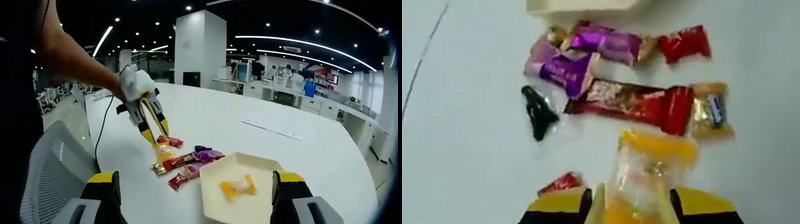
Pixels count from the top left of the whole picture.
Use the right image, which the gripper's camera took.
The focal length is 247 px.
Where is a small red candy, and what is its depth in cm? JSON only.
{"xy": [686, 44], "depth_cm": 19.5}
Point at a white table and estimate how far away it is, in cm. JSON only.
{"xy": [458, 156], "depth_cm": 20.9}
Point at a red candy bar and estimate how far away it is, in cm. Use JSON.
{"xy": [633, 101], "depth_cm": 18.0}
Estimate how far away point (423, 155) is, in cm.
22.3
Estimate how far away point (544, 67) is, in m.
0.204
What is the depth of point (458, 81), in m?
0.264
